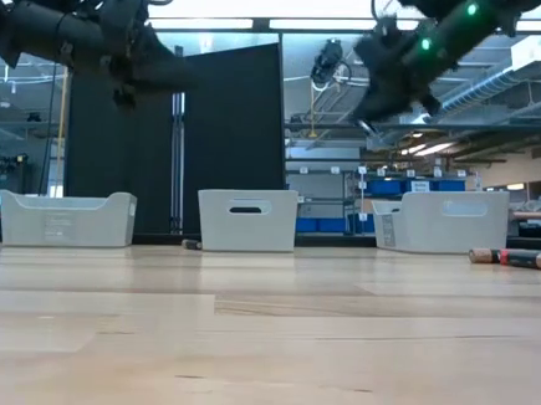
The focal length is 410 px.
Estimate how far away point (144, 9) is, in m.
0.482
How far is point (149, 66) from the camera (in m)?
0.427
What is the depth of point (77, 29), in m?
0.426
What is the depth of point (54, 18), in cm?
42.6
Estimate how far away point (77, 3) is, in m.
0.462
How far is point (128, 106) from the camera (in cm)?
50.6
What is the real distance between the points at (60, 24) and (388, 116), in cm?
44.0
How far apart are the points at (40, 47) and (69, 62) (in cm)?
3.2
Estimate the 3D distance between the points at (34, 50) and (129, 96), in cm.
13.3
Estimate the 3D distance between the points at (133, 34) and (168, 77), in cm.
5.6
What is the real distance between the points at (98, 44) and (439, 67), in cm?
41.5
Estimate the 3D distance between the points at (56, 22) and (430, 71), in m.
0.450
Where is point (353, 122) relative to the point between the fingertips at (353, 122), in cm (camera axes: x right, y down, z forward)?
-0.4, 0.2, -1.2
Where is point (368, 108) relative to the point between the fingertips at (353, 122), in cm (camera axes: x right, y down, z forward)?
0.8, -1.4, -3.6
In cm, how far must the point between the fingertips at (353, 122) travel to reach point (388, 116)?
4.8
